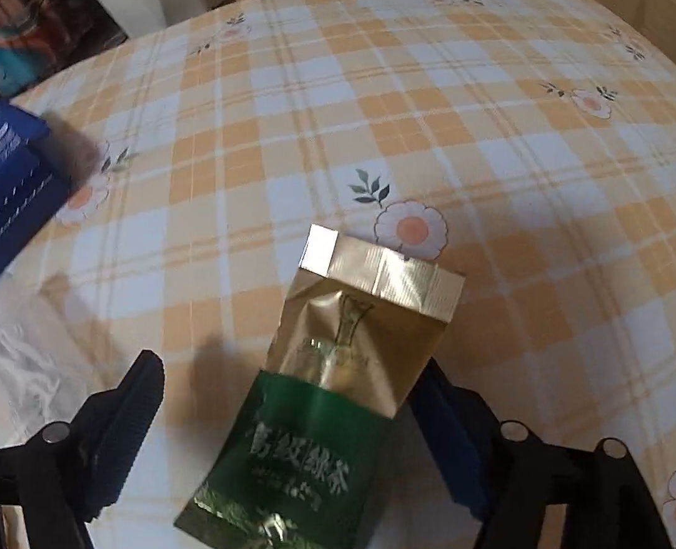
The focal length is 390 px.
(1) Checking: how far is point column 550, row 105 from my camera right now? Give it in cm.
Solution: 19.0 cm
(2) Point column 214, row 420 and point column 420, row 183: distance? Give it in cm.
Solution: 12.8 cm
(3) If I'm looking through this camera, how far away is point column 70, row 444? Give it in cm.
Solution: 6.0 cm
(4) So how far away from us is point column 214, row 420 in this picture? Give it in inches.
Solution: 4.8 in
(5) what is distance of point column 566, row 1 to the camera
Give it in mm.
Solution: 282 mm
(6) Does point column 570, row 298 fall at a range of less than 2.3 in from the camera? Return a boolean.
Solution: False
